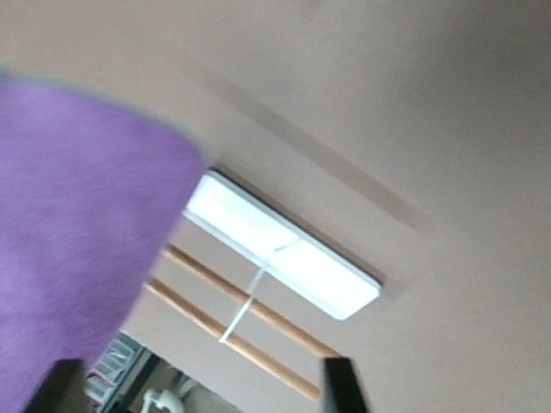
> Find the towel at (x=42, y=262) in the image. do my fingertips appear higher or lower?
The fingertips are lower in the image.
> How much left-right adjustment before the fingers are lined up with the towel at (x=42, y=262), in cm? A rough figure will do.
Just about 6 centimetres left.
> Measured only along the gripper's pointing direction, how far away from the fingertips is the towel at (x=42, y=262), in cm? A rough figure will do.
Close to 6 centimetres.
